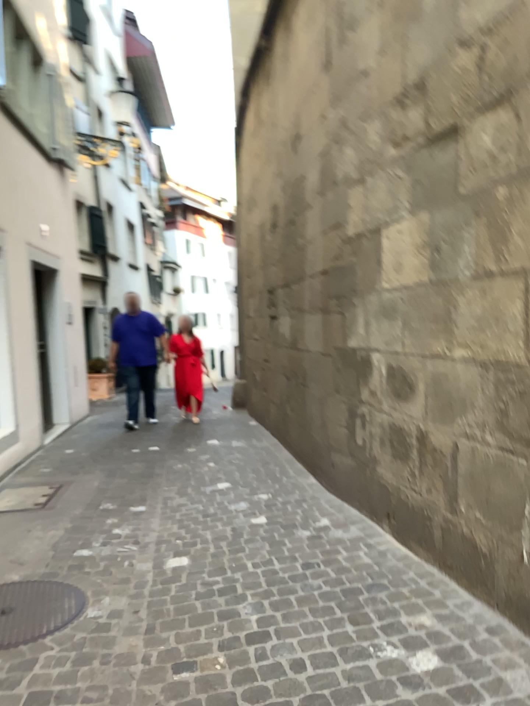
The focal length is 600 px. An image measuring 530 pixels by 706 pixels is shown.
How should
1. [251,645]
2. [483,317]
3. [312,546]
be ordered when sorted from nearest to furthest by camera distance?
1. [251,645]
2. [483,317]
3. [312,546]

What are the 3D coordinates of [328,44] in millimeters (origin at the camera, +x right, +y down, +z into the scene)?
(439, -2047, 4043)

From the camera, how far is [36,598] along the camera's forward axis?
2818mm

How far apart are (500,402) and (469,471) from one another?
379mm

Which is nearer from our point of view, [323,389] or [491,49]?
[491,49]

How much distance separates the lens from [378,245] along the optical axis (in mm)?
3449

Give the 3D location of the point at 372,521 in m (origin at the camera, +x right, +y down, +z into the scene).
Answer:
(0.65, 1.05, 3.56)

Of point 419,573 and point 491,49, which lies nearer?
point 491,49

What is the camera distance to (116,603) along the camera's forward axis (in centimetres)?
274

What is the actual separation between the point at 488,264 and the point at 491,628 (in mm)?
1435

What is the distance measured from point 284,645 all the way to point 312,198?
318 cm

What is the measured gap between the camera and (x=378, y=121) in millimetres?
3447

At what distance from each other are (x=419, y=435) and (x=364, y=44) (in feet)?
7.49

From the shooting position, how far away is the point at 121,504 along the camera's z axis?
4.24m

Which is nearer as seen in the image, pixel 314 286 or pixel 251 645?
pixel 251 645

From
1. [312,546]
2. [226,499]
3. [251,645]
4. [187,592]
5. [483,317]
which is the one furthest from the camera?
[226,499]

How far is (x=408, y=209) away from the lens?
10.2 feet

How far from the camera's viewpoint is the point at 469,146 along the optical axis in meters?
2.56

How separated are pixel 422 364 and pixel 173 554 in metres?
1.69

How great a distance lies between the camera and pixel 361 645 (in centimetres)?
224

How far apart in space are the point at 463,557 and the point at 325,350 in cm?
190

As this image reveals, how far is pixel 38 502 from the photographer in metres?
4.30

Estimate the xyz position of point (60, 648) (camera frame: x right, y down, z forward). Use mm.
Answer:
(-813, 1214, 2385)
